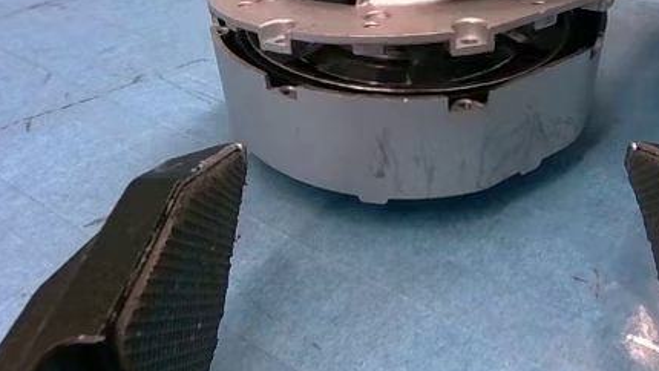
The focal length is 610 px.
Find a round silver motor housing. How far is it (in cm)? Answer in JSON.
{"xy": [379, 144], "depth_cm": 11.8}
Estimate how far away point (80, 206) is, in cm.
13.8
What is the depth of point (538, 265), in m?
0.120
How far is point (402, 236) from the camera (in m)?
0.128
